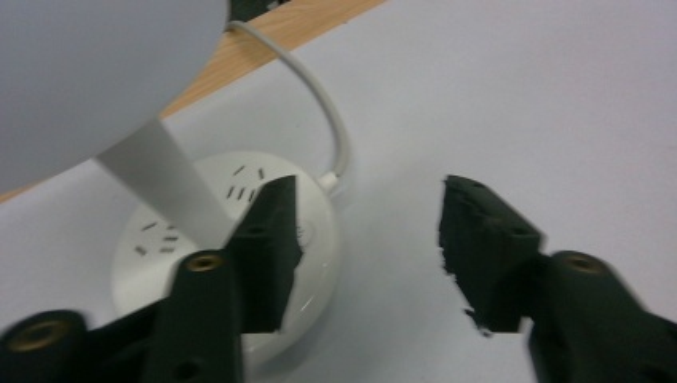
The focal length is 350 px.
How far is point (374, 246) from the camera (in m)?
0.199
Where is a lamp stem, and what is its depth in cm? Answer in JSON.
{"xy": [147, 161], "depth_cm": 11.0}
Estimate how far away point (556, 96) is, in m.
0.245
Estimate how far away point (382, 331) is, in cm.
17.6
